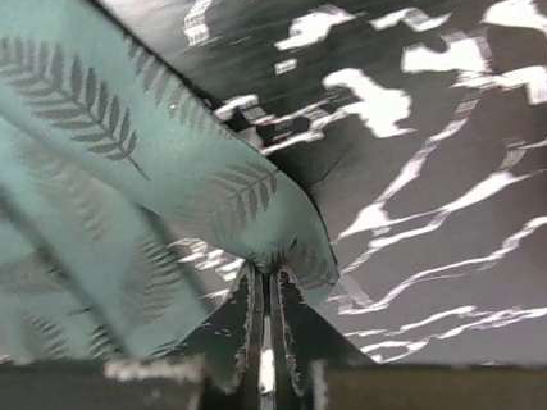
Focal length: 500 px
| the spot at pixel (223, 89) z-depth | 4.7 inches |
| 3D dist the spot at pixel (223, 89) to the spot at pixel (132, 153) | 1.1 inches |
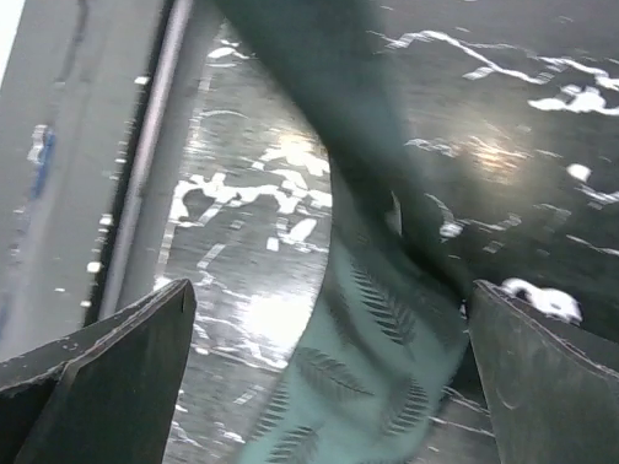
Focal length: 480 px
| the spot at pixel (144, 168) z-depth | 11.0 inches |
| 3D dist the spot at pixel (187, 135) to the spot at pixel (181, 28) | 2.7 inches |
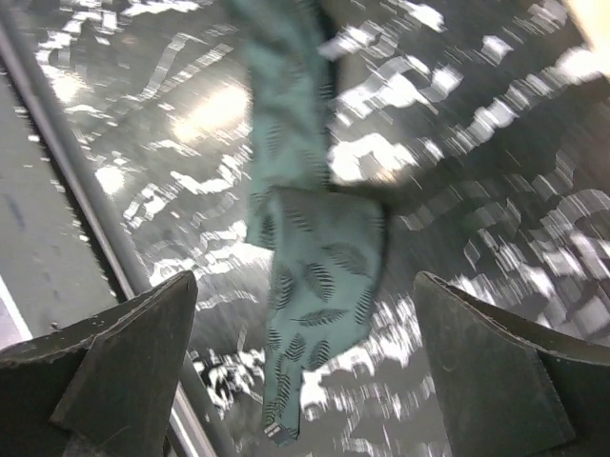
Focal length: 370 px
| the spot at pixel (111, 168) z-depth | 12.6 inches |
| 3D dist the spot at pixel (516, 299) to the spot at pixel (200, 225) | 9.6 inches |
